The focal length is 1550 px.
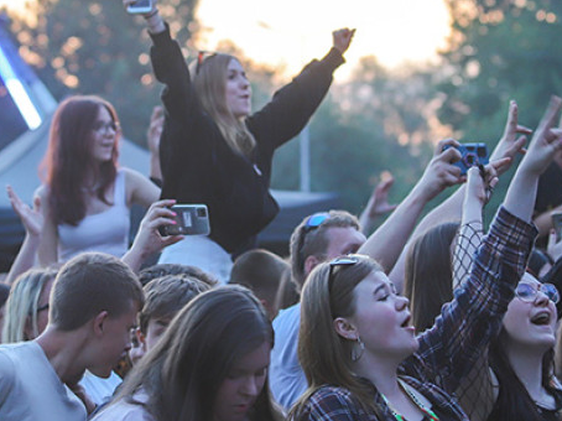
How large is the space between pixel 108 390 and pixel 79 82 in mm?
64802

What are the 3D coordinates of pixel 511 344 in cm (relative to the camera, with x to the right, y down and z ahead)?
(72, 42, 491)

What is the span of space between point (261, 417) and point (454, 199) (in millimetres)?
2250

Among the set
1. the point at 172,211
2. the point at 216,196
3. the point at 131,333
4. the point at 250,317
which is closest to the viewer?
the point at 250,317

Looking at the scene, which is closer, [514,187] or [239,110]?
[514,187]

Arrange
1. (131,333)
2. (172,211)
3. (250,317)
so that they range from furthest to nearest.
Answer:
1. (172,211)
2. (131,333)
3. (250,317)

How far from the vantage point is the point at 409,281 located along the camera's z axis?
5125mm

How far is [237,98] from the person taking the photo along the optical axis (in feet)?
22.3

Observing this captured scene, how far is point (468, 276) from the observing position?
14.9ft

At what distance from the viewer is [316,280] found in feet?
14.0

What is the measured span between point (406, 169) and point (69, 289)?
220 feet

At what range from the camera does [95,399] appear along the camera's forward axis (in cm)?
497

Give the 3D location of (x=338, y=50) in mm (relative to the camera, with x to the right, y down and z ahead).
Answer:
(258, -718, 6935)

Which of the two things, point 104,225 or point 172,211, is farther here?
point 104,225

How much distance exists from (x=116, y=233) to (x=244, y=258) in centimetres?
100

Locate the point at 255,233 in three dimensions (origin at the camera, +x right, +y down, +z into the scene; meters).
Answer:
(-0.12, 0.10, 7.10)

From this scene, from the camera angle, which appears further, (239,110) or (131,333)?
(239,110)

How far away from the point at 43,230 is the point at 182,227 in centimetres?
135

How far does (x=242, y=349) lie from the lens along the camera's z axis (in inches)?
149

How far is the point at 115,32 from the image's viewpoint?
68.8 meters

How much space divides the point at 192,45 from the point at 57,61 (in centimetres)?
688

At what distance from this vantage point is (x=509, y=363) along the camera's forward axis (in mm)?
4875

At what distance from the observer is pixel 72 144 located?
6.77 m
